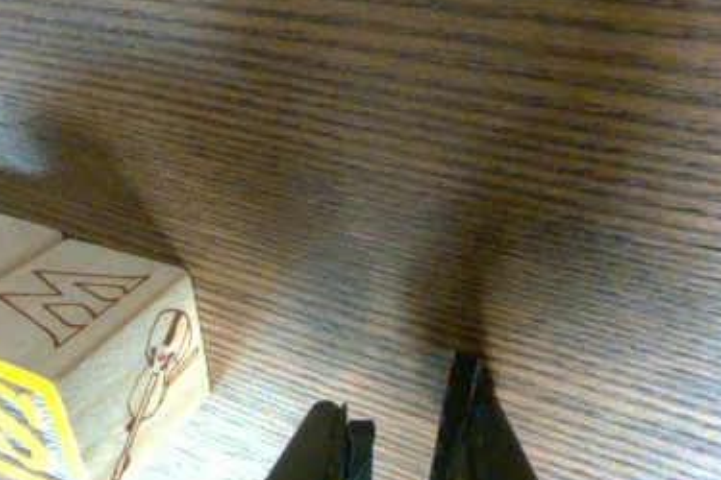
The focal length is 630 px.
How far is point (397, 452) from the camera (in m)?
0.109
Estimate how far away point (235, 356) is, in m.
0.115
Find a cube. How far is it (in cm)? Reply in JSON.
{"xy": [64, 361], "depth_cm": 8.9}
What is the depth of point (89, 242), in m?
0.119
